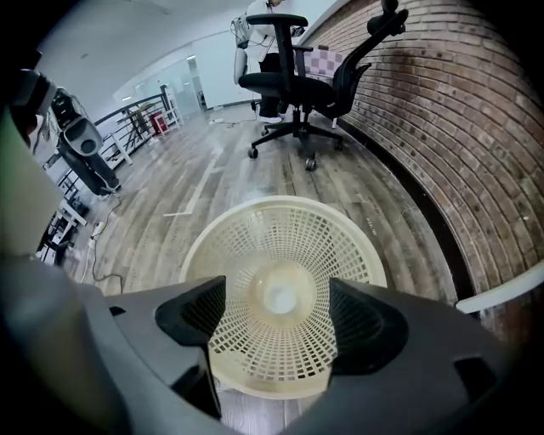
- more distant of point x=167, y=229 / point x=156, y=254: Point x=167, y=229.
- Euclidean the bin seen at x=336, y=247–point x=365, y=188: 57.6 centimetres.
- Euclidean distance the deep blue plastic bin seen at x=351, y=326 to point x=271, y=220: No deep blue plastic bin in this image.
